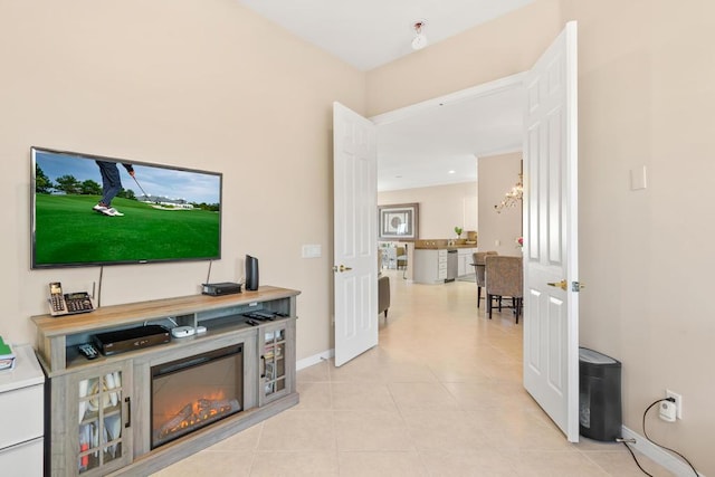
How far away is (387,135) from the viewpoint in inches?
215

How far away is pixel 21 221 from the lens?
1.70 meters

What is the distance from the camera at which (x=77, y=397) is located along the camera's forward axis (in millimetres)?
1507

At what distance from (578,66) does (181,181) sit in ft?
9.18

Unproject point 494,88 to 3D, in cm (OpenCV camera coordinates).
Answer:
(114, -125, 280)

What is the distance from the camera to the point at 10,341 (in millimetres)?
1666

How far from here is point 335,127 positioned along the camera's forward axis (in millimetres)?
3021

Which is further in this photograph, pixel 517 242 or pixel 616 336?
pixel 517 242

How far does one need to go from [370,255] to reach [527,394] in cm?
183

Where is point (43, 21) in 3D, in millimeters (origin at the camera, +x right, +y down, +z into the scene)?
(-1651, -1138, 1765)

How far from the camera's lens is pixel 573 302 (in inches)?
75.5

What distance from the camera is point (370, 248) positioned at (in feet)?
11.6

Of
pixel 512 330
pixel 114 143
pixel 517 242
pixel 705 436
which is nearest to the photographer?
pixel 705 436

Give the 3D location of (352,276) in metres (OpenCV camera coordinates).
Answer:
(-0.05, 0.37, 3.25)

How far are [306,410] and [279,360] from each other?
1.28 feet

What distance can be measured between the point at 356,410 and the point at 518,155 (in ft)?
18.8

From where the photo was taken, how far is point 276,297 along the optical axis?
2348 millimetres

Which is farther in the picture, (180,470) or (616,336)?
(616,336)

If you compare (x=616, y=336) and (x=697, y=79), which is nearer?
(x=697, y=79)

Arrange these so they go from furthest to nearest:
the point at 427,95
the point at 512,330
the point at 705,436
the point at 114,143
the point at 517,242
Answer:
the point at 517,242, the point at 512,330, the point at 427,95, the point at 114,143, the point at 705,436

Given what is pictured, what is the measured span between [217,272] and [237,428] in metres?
1.05

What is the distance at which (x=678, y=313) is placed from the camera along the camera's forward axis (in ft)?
5.68

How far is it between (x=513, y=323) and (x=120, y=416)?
452 cm
